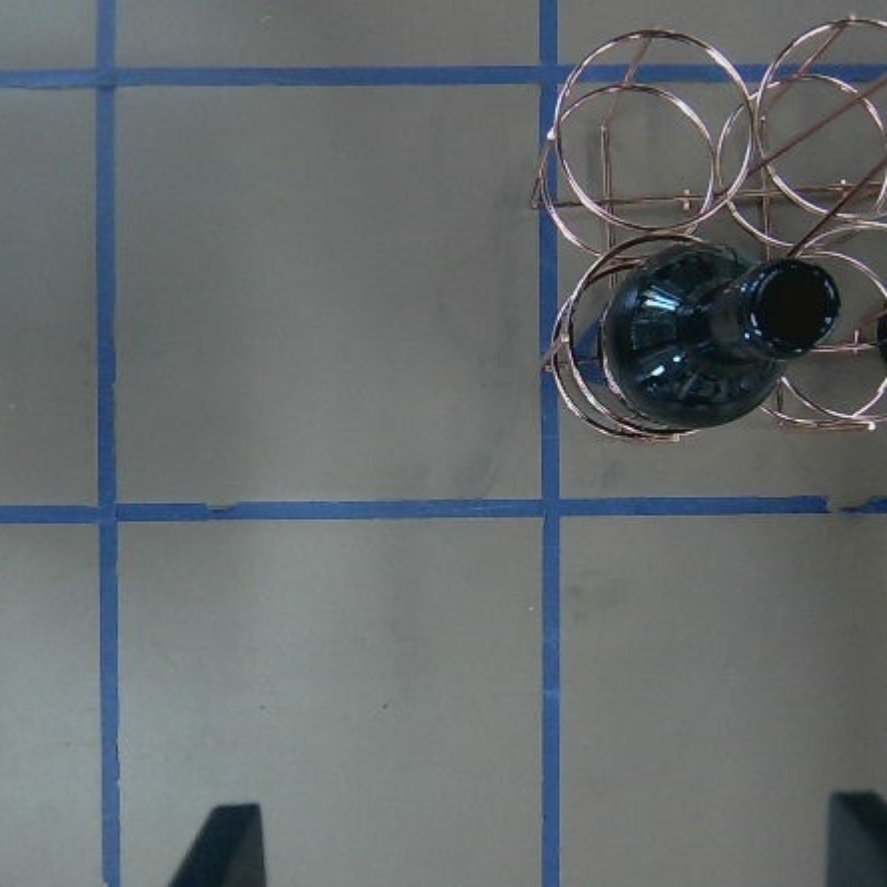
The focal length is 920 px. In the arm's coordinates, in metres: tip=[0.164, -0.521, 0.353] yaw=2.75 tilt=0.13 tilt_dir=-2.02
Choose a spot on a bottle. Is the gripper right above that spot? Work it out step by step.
Bottle: at (720, 304)
Going straight down, the gripper lands at: (490, 607)
Offset right in the picture ~ 0.069 m
Offset up in the picture ~ 0.116 m
Picture right, in the arm's axes = (cos(yaw), sin(yaw)) = (cos(2.75), sin(2.75)) = (-0.924, 0.382)
Picture up, in the arm's axes = (-sin(yaw), cos(yaw)) = (-0.382, -0.924)
Move = offset right * picture right + offset up * picture up = 0.069 * (-0.924, 0.382) + 0.116 * (-0.382, -0.924) = (-0.108, -0.081) m
New position = tip + move = (0.164, -0.521) + (-0.108, -0.081) = (0.056, -0.602) m
Length of the move = sqrt((-0.108)**2 + (-0.081)**2) = 0.135 m
Lined up (within 0.02 m)? 0.135 >= 0.02, so no
